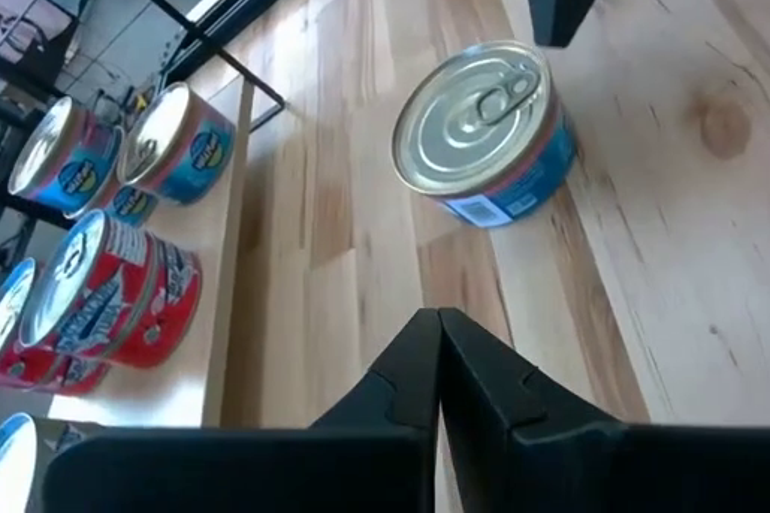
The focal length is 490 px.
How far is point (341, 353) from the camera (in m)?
0.276
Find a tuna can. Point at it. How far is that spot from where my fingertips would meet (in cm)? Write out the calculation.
Where the fingertips would meet: at (442, 333), depth ≈ 11.0 cm
Tuna can: at (482, 141), depth ≈ 21.4 cm
Ahead = object depth - fingertip depth = 21.4 - 11.0 = 10.4 cm
Right of the fingertips ≈ 2.7 cm
Down from the fingertips ≈ -6.6 cm
Straight-line distance = √(ahead² + right² + down²) = √(10.4² + 2.7² + (-6.6)²) = 12.6 cm
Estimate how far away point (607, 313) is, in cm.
19.7
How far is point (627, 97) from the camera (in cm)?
23.2
